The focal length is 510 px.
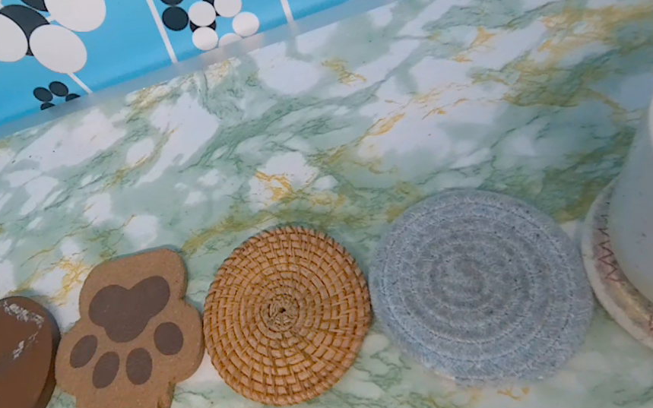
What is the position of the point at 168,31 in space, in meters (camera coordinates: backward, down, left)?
(-0.467, -0.155, 0.151)

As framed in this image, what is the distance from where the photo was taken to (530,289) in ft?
0.958

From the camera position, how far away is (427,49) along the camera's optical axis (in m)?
0.391

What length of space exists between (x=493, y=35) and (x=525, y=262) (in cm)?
16.0

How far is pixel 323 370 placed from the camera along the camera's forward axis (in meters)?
0.295

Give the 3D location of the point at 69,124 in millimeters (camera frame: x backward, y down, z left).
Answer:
(-463, -74, 253)

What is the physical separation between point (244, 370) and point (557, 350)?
0.532 ft

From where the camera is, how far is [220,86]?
43.0 cm

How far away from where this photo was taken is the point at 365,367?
29.7cm

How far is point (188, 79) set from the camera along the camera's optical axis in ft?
1.461

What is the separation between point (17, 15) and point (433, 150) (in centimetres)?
38.5

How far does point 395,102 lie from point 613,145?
125 millimetres

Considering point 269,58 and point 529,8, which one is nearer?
point 529,8

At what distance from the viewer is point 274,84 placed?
1.360ft

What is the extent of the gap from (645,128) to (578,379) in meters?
0.118

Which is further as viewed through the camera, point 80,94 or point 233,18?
point 80,94

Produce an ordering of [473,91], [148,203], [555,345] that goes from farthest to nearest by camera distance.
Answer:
[148,203]
[473,91]
[555,345]

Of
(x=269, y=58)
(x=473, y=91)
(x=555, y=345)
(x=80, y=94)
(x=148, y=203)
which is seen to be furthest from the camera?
(x=80, y=94)

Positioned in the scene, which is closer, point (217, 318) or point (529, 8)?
point (217, 318)

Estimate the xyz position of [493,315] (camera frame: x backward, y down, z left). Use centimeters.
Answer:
(-29.0, 5.5, -8.2)

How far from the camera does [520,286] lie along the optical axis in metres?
0.294

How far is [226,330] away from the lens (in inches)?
12.53

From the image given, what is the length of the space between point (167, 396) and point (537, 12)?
340mm
